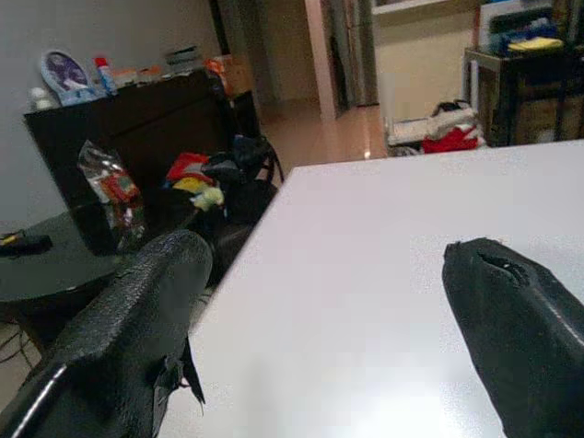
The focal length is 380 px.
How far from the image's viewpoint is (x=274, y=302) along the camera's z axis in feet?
1.147

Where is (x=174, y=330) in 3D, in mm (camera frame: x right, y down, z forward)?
(-24, 23, 76)

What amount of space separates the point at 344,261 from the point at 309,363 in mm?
135

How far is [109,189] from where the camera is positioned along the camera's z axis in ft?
4.434

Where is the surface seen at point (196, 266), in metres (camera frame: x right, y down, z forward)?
(-0.022, 0.011, 0.087)

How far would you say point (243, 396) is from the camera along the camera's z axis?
0.258 metres

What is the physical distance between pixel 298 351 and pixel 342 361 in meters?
0.035

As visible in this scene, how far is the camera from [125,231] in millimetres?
1137

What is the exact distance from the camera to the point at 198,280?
3.54 inches

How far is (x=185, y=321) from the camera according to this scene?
0.276ft

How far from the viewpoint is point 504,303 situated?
0.075 meters

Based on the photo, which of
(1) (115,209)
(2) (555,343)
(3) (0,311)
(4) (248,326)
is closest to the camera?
(2) (555,343)

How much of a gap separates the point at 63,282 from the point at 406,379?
3.041 feet

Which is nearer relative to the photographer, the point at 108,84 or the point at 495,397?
the point at 495,397

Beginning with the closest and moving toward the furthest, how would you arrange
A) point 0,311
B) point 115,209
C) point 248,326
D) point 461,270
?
point 461,270 < point 248,326 < point 0,311 < point 115,209

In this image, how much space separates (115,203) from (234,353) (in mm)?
1247

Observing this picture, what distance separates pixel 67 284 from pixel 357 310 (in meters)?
0.842

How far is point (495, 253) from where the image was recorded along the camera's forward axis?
8.0cm

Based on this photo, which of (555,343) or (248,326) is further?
(248,326)

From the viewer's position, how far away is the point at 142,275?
0.072 m

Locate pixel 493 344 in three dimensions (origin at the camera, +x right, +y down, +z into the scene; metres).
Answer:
(0.041, 0.026, 0.076)

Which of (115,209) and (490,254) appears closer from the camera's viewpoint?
(490,254)

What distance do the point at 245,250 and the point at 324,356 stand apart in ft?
0.643
